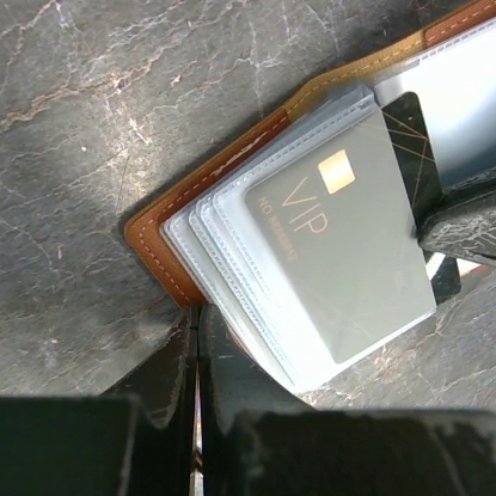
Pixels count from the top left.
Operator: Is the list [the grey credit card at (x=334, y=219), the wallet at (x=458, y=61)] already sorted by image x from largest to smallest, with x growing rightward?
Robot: No.
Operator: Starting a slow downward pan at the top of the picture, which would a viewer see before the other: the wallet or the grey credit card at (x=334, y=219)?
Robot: The wallet.
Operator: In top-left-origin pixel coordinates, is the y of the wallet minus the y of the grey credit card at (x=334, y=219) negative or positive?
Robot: Negative.
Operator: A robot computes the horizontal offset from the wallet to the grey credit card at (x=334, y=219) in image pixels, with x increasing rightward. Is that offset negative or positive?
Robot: Negative.
